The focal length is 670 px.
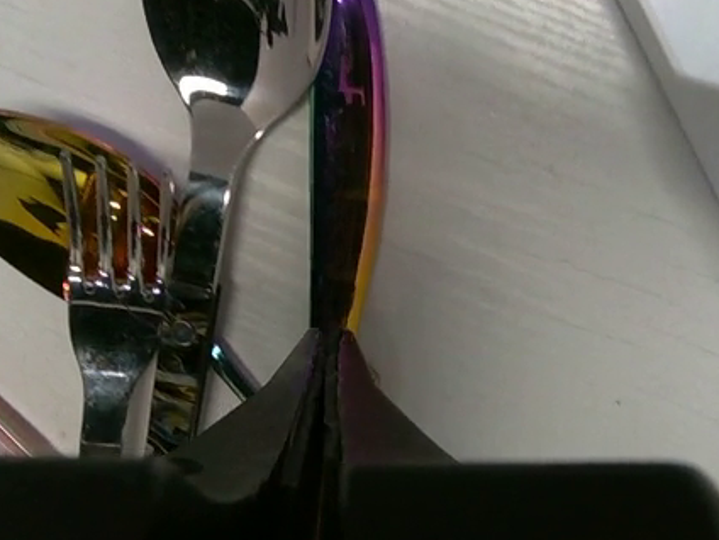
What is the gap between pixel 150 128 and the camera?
0.158m

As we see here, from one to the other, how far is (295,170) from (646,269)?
0.086 m

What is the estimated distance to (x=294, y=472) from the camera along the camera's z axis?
0.255 ft

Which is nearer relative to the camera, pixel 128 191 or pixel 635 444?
pixel 128 191

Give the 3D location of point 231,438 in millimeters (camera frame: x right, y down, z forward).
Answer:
(-16, 22, 85)

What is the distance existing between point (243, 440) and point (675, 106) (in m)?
0.114

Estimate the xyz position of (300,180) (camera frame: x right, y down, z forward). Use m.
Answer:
(-0.014, -0.021, 0.159)

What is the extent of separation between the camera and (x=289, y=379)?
0.110 m

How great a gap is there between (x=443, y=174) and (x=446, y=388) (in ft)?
0.185

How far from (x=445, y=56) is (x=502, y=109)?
0.017 m

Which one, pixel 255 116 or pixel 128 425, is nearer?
pixel 255 116

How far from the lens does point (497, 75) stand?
146 millimetres

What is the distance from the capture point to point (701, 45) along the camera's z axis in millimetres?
138

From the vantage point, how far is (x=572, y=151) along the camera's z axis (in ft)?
0.491

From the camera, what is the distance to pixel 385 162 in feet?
0.500

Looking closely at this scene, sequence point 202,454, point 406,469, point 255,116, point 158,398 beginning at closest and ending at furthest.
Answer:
point 406,469 → point 202,454 → point 255,116 → point 158,398

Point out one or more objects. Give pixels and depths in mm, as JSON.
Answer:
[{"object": "white rectangular plastic tray", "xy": [697, 107], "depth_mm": 127}, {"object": "slim iridescent purple utensil", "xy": [348, 107], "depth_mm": 146}, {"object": "silver fork", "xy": [112, 294], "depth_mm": 157}, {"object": "gold spoon", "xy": [4, 185], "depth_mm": 140}]

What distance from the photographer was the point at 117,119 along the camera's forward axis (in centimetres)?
15.8
